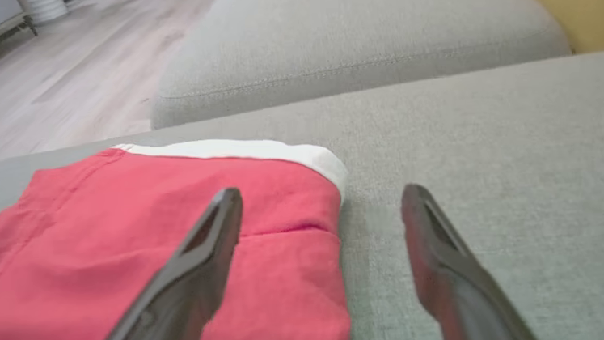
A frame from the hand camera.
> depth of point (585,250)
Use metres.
0.167 m
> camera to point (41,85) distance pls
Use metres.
1.786 m
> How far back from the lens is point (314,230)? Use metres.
0.168 m
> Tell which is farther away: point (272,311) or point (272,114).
point (272,114)
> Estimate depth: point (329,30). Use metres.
0.519 m
